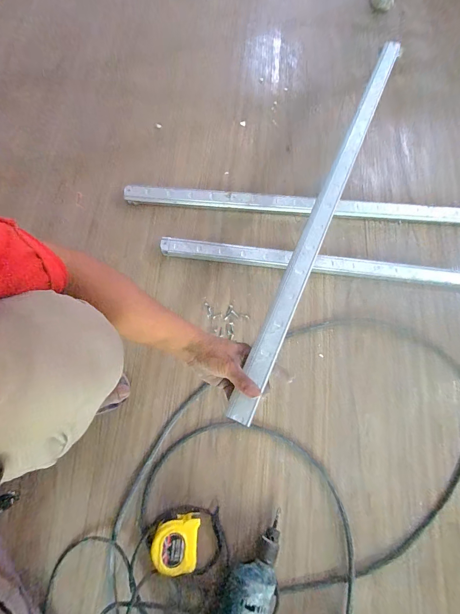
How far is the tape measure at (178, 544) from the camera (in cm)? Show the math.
Endpoints: (177, 515), (176, 577)
Real size ~ 10.7 cm
Size in pixels = sqrt((177 - 176)**2 + (577 - 515)**2) = 62 px
Focal length ~ 300 px
Distance = focal length * real size / size in pixels = 300 * 10.7 / 62 = 51.8 cm
